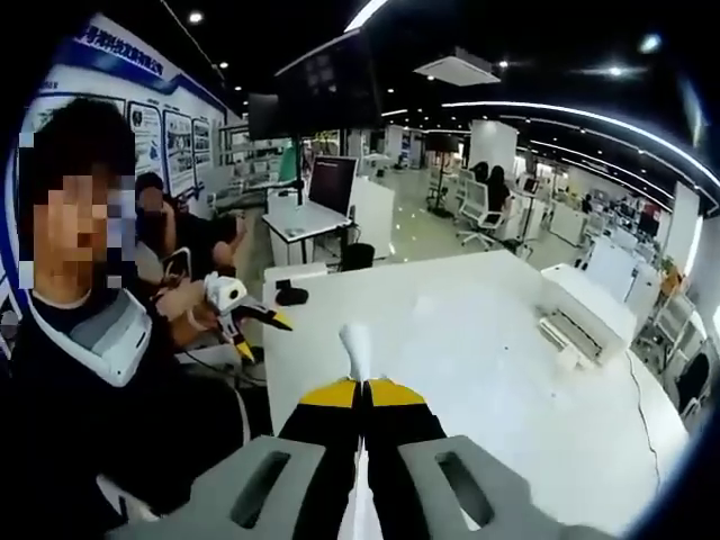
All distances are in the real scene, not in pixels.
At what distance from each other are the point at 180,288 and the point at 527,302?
4.534 feet

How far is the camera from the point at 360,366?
11.8cm

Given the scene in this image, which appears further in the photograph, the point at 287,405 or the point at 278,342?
the point at 278,342

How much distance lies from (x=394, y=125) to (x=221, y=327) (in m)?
5.81

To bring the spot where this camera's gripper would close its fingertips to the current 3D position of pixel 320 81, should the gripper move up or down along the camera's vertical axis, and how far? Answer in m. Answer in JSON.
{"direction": "up", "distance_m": 0.749}

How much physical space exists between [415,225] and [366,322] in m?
3.34

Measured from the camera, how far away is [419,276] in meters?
0.84

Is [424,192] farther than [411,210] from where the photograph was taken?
Yes

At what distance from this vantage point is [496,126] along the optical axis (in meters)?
4.12

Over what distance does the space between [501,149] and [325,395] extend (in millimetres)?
6279

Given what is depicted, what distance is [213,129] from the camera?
10.623 ft

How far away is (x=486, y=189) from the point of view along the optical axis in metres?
2.53

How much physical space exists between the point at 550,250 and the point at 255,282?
15.108ft

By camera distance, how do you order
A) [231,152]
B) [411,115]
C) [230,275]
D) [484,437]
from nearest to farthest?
1. [484,437]
2. [230,275]
3. [231,152]
4. [411,115]

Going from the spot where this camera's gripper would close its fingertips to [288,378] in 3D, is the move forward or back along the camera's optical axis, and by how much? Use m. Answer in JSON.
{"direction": "forward", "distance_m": 0.333}

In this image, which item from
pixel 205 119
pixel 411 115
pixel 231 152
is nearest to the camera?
pixel 205 119

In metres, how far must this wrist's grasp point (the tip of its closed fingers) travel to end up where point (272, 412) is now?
0.38

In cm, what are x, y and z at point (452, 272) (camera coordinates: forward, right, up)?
(87.2, 35.7, 0.2)

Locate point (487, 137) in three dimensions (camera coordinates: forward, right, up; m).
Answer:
(4.430, 3.062, 3.268)

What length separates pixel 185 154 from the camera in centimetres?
218.5

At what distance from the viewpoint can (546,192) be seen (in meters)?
4.00

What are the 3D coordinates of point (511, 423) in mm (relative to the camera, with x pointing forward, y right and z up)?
(346, 315, -314)

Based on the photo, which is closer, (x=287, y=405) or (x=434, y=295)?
(x=287, y=405)

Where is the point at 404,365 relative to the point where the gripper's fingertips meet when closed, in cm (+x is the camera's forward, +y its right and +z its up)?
(37.9, 8.9, -15.4)

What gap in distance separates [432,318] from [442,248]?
2.62m

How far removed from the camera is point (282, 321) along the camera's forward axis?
48.2cm

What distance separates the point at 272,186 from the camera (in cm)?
146.8
